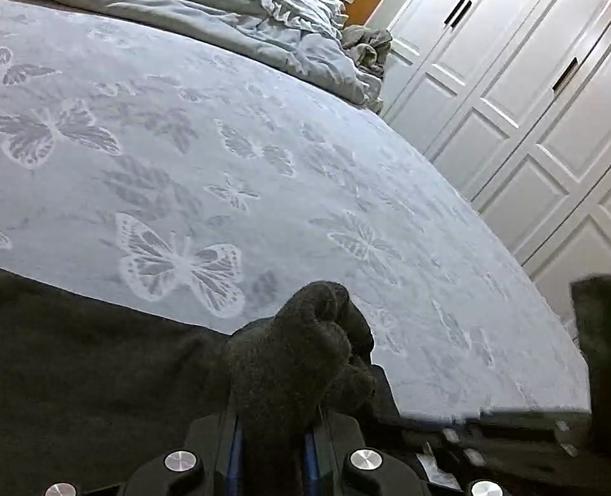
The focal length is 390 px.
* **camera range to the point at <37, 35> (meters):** 0.503
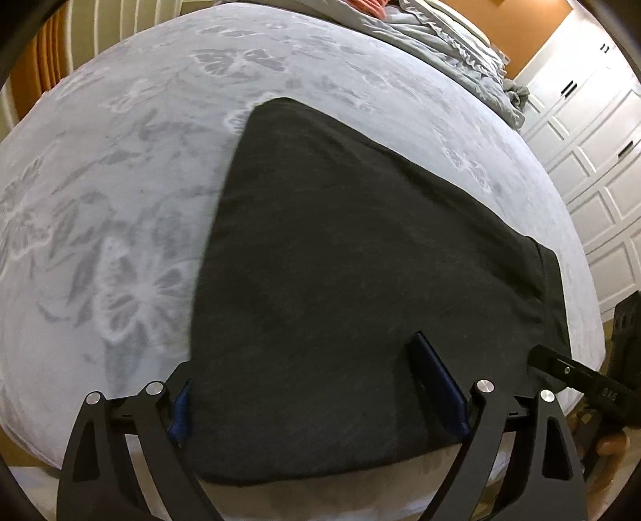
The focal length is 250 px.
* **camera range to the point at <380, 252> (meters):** 0.131
